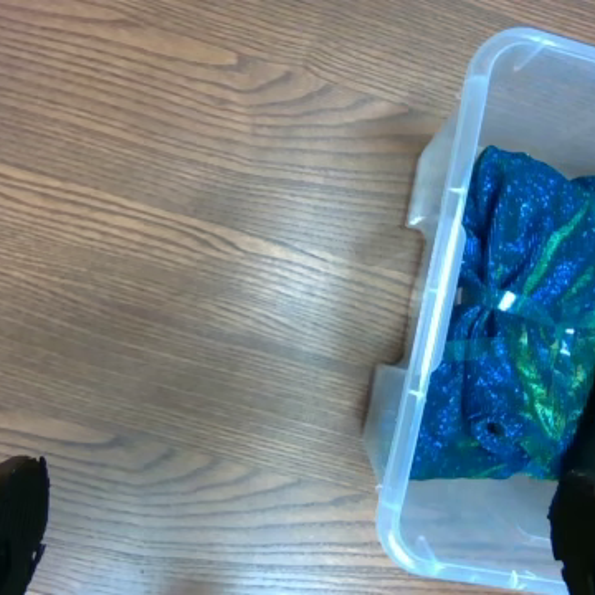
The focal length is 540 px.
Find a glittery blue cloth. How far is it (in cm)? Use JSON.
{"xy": [561, 232], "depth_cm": 32.9}
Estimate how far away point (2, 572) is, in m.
0.082
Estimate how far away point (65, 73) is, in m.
0.372
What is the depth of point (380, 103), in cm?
39.5
